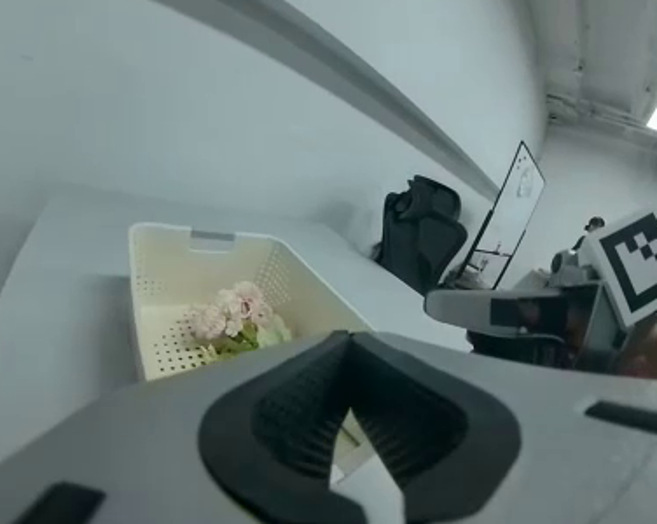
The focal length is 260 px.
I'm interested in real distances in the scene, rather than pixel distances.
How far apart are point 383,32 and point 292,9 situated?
0.454 meters

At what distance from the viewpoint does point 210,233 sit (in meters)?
0.395

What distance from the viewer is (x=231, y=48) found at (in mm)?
705

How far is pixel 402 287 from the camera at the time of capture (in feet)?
2.941

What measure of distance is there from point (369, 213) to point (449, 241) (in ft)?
1.832

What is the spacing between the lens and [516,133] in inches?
91.30

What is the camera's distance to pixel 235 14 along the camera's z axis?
2.083 feet

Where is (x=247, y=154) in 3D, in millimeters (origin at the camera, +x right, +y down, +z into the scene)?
(-332, -419, 976)

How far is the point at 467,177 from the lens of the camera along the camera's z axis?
2.244 metres

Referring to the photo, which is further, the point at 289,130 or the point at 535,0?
the point at 535,0

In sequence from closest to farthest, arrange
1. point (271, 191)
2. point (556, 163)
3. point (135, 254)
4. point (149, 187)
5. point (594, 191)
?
point (135, 254)
point (149, 187)
point (271, 191)
point (594, 191)
point (556, 163)

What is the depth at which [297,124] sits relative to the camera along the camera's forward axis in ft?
3.371

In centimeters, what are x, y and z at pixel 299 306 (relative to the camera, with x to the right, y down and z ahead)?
(-4.7, 7.3, 43.4)

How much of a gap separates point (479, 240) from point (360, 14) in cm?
172.1

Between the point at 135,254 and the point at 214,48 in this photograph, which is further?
the point at 214,48

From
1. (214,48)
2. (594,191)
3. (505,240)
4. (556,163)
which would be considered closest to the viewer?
(214,48)

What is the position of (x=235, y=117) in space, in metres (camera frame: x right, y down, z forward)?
(-0.360, -0.523, 0.866)

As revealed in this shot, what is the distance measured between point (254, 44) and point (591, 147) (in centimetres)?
479.4

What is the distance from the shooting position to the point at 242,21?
0.663 m

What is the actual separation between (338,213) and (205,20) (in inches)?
43.52

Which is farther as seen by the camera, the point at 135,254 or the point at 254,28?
the point at 254,28

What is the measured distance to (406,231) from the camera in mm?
1161

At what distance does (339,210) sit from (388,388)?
4.620ft
